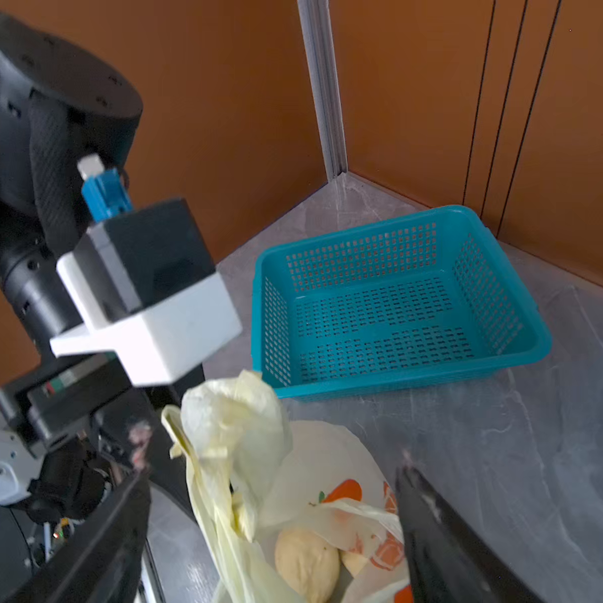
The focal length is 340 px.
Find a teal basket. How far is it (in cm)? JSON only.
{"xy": [359, 232], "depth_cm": 56.7}
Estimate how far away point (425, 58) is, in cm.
53.9
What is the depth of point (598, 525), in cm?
35.8
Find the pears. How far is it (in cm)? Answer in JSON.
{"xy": [305, 564], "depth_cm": 34.6}
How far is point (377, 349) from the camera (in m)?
0.541
